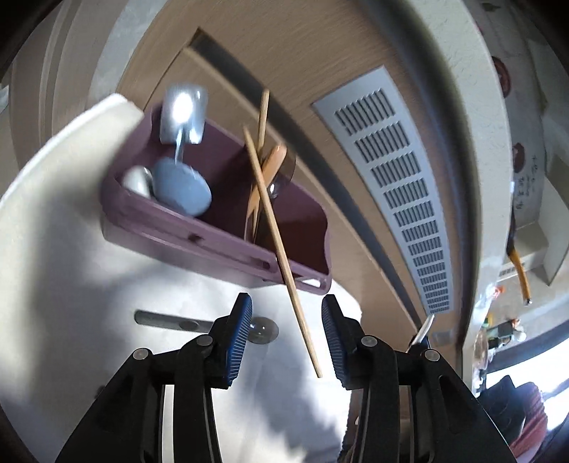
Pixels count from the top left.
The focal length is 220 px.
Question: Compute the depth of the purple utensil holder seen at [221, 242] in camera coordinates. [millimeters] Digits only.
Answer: 114

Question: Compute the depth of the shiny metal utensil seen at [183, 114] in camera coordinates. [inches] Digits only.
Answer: 4.3

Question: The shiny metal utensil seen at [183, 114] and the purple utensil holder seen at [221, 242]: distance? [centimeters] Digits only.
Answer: 8.6

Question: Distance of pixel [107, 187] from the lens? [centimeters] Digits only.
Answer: 7.2

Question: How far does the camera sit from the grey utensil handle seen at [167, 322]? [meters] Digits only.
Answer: 0.165

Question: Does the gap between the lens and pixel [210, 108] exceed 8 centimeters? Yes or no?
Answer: Yes

